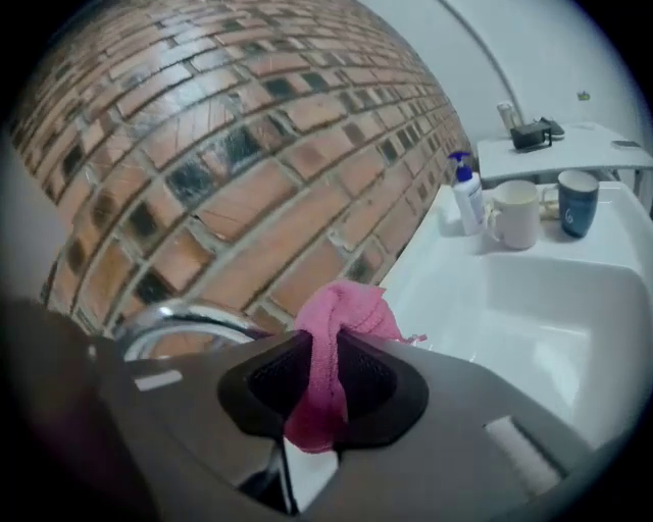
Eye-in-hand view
* **camera range to the cloth at 339,324:** 4 in
* **camera-to-point at 343,168 distance:** 8 in
* **the point at 279,236 distance from the cloth at 339,324:** 5 in
* **the point at 352,189 depth estimate:** 9 in
* **d_depth(the point at 432,295, the point at 279,236):** 2 in
